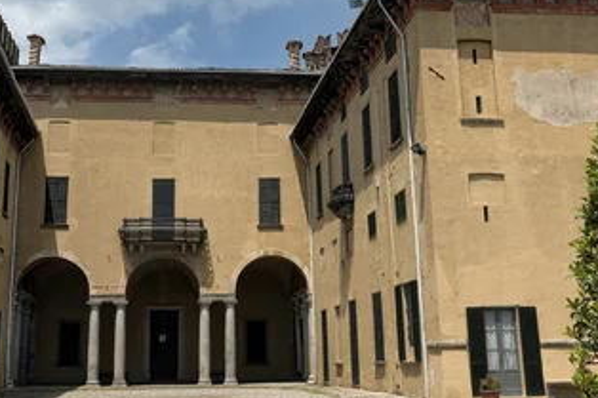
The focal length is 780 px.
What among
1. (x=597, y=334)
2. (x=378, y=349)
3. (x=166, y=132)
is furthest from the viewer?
(x=166, y=132)

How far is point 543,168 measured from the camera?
61.8 ft

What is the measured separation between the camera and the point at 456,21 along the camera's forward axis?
18995 mm

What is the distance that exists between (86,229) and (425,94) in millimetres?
16024

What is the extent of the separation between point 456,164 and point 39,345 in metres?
20.8

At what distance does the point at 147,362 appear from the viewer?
32.4 meters

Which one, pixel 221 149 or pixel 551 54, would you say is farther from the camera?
pixel 221 149

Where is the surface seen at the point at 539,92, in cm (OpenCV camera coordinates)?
(578, -259, 1919)

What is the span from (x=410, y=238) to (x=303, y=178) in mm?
12207

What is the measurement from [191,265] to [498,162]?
14602mm

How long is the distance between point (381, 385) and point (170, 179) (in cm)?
1252

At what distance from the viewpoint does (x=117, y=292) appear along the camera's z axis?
2933 cm

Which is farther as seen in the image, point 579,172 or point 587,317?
point 579,172

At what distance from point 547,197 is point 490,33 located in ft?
13.6

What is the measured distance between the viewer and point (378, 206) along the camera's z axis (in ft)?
72.3

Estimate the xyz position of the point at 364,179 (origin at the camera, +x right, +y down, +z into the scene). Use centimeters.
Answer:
(193, -58, 2341)

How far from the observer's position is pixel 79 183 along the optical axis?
29640 mm

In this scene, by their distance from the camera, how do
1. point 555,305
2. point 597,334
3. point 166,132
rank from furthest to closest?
point 166,132
point 555,305
point 597,334

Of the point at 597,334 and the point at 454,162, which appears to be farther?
the point at 454,162

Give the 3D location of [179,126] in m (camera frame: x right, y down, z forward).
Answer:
(-4.73, -2.87, 30.60)

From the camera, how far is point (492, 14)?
1927 centimetres

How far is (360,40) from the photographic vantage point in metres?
22.4

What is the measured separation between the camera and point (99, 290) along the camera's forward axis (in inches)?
1153
